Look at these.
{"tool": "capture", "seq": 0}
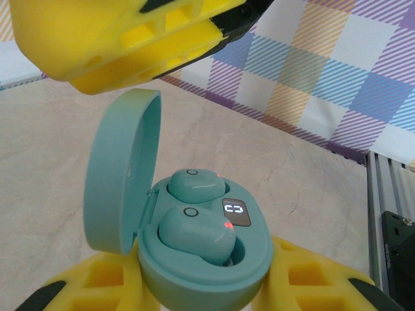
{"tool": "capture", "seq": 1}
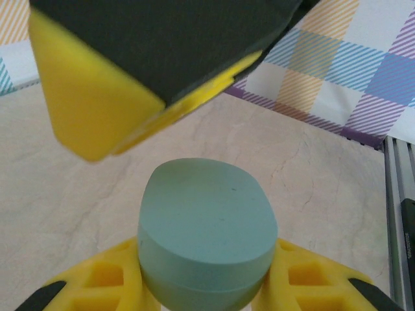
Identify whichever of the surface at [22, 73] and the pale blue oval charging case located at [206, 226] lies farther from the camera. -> the surface at [22, 73]
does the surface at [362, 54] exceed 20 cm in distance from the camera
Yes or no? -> yes
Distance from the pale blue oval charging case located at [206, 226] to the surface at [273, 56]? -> 61.7 cm
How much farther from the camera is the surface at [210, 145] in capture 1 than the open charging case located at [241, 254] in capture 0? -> 39.7 cm
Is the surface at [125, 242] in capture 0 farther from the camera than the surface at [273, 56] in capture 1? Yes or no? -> no
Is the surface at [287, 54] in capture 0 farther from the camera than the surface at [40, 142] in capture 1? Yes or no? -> yes
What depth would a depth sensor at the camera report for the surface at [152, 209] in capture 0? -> 8.1 cm
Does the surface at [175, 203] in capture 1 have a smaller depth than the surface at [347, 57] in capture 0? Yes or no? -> yes
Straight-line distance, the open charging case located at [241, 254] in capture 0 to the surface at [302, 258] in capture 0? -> 1.6 cm
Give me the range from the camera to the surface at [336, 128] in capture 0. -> 61.2 cm
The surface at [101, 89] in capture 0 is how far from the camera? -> 9.6 cm
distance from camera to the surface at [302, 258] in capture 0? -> 6.8 cm
